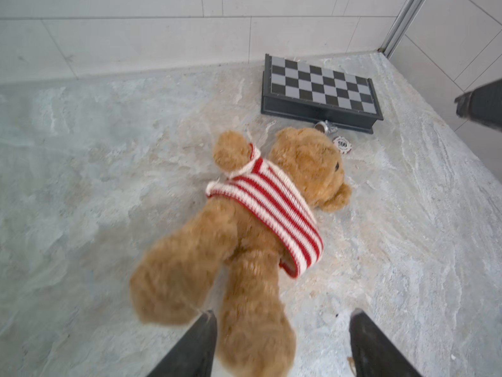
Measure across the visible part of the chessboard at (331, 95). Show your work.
True size ~ 24.9 cm
Edges: (264, 83), (379, 104)
Size in pixels = sqrt((379 - 264)**2 + (104 - 83)**2) = 117 px
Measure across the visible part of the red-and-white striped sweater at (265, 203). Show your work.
True size ~ 13.6 cm
Edges: (233, 172), (320, 256)
Size in pixels = sqrt((320 - 233)**2 + (256 - 172)**2) = 121 px
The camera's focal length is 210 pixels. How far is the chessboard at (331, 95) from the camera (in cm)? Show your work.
Depth = focal length * true size / size in pixels = 210 * 24.9 / 117 = 44.7 cm
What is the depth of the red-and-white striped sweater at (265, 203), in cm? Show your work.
Depth = focal length * true size / size in pixels = 210 * 13.6 / 121 = 23.6 cm
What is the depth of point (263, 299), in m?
0.176
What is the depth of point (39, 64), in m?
0.347
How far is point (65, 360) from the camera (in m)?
0.212
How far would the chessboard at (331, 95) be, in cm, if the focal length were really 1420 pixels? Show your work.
Depth = focal length * true size / size in pixels = 1420 * 24.9 / 117 = 302.2 cm
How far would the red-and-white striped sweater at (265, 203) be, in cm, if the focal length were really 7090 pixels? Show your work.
Depth = focal length * true size / size in pixels = 7090 * 13.6 / 121 = 796.9 cm
